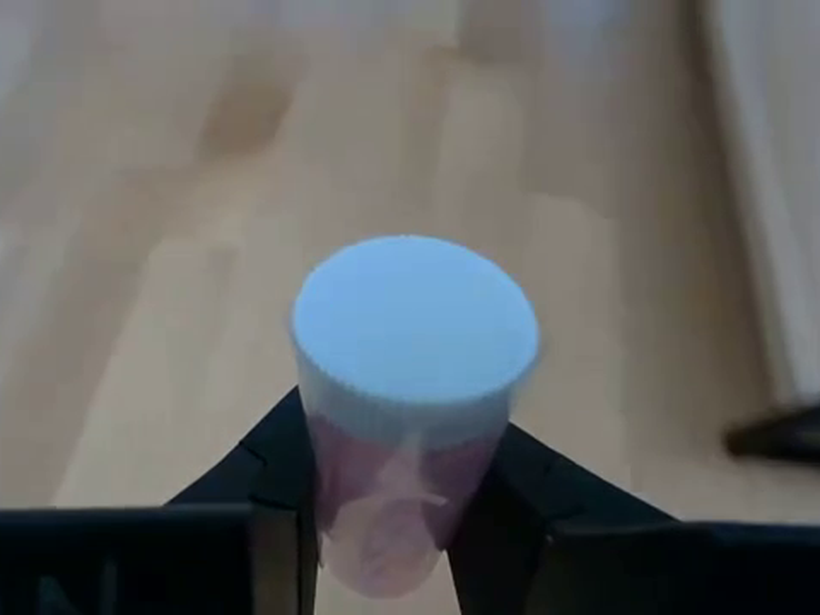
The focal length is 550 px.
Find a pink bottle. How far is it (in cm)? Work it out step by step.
Pixel: (415, 327)
Endpoints: (297, 370), (491, 455)
Apparent size = √((491 - 297)² + (455 - 370)²) = 212 px
True size ≈ 2.5 cm
Depth = focal length × true size / apparent size = 550 × 2.5 / 212 = 6.5 cm
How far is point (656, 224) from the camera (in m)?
0.284
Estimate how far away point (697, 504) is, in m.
0.220
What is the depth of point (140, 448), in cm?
24.4
